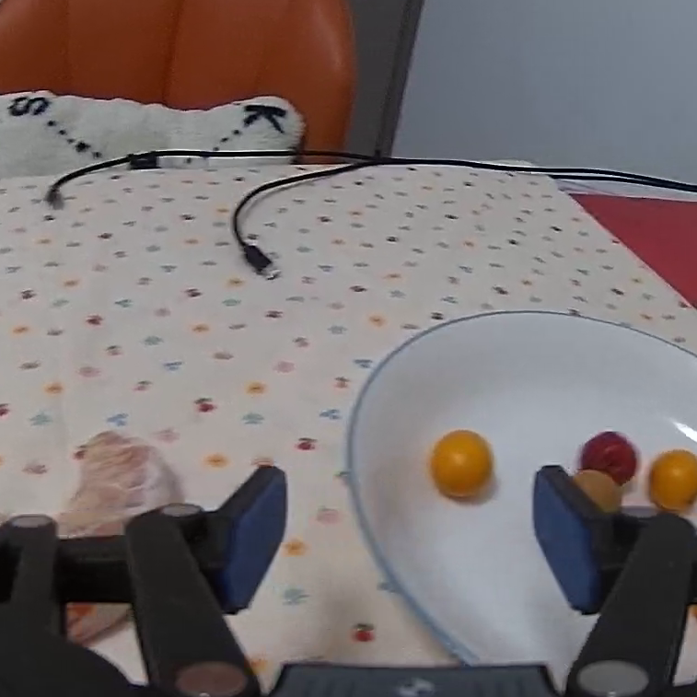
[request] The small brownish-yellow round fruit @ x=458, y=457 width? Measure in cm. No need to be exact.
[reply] about 2 cm
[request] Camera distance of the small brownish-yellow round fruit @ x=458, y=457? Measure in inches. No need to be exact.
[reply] about 10 in
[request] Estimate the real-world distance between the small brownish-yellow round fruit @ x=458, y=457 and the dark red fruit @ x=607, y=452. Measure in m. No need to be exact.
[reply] about 0.06 m
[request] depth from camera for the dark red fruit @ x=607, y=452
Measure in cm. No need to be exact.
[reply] about 26 cm
